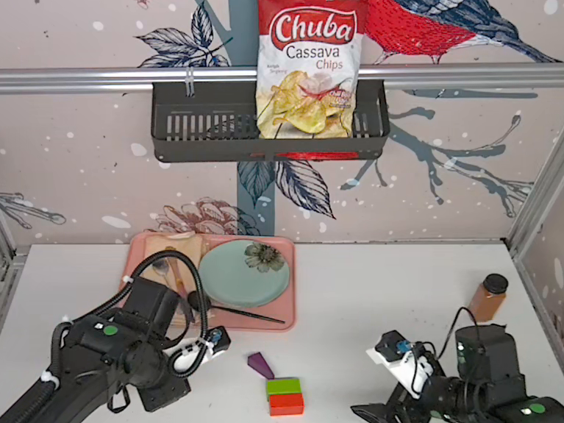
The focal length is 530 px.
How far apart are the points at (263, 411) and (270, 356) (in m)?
0.114
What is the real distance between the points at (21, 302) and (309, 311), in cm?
61.1
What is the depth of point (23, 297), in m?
1.150
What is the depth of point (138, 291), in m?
0.665
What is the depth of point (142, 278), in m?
0.670
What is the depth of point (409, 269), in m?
1.160
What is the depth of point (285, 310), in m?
1.116
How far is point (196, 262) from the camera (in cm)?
116.9
